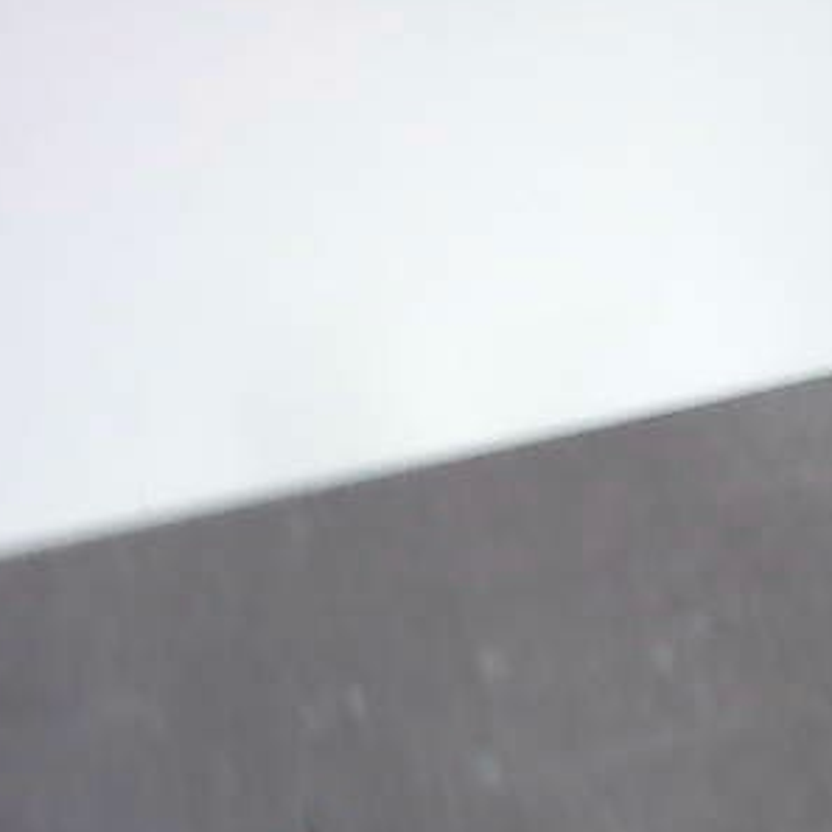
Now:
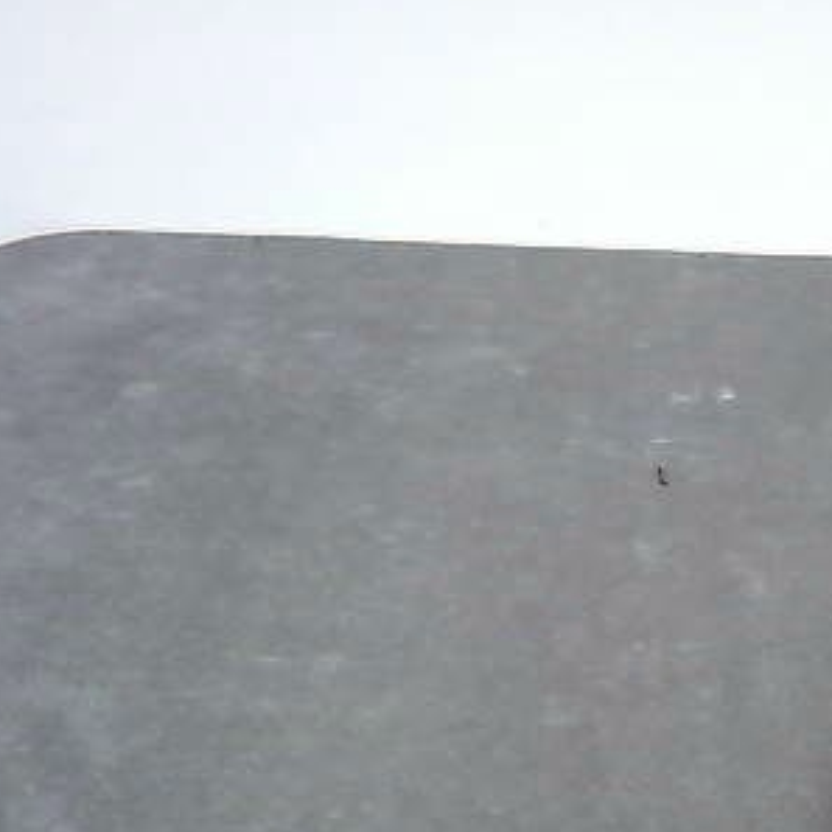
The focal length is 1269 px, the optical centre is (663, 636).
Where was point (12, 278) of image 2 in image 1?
out of view
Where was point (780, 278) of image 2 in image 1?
[388, 509]
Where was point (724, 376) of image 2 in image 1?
[353, 678]
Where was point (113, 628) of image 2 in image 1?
out of view
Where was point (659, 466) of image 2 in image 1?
[311, 829]
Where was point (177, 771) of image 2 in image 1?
out of view
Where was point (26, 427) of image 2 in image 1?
out of view
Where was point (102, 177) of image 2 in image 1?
out of view
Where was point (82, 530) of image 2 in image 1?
out of view
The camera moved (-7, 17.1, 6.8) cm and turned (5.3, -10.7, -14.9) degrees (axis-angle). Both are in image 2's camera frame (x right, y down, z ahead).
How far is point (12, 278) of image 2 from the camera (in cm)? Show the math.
In image 1: out of view, so can't triangulate
Depth by eye ≈ 64.5 cm
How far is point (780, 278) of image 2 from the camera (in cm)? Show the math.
In image 1: (388, 509)
Lens distortion: small
With the camera's turn undone = (388, 509) rotated by (-5.3, 10.7, 14.9) degrees = (653, 593)
Shift in y = 593 − 278 = 315 px
Pixels from centre = 593 − 636 = -43 px
Depth = (focal length × move down − pixels from centre × move ahead) ÷ shift = (1269 × 17.1 − (-43) × 6.8) ÷ 315 = (21699.9 − (-292.4)) ÷ 315 = 21992.3 ÷ 315 = 69.8 cm
